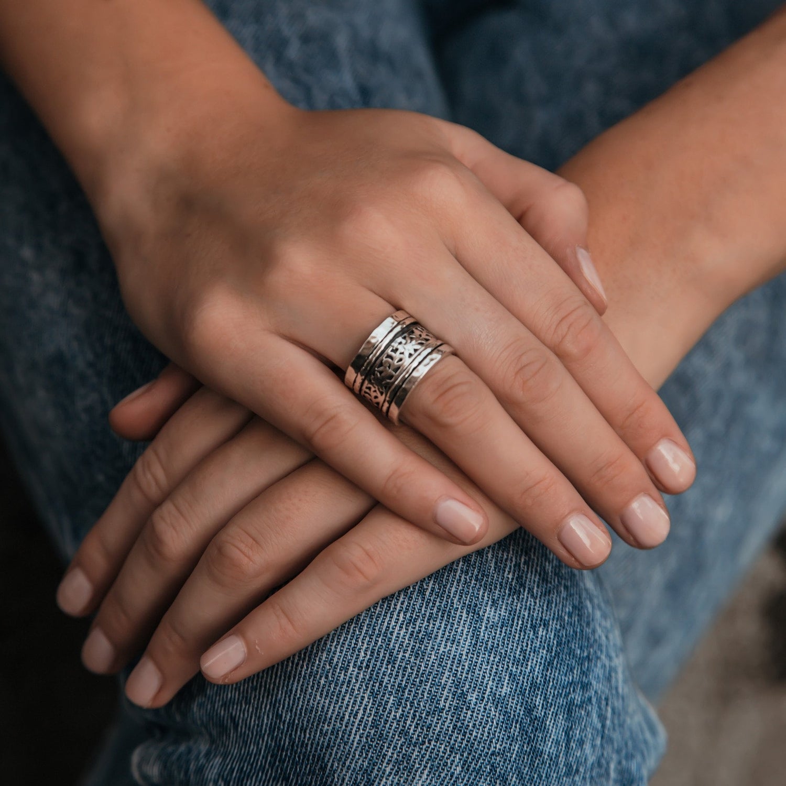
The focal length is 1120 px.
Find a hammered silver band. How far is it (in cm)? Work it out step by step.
Pixel: (394, 362)
Opposite edges: (364, 397), (424, 327)
Size in pixels = sqrt((424 - 364)^2 + (397 - 327)^2) = 92 px
Actual size: about 2.2 cm
Depth = focal length * actual size / size in pixels = 1120 * 2.2 / 92 = 26.8 cm
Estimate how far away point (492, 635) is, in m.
0.28
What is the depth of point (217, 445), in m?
0.30
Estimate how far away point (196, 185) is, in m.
0.29
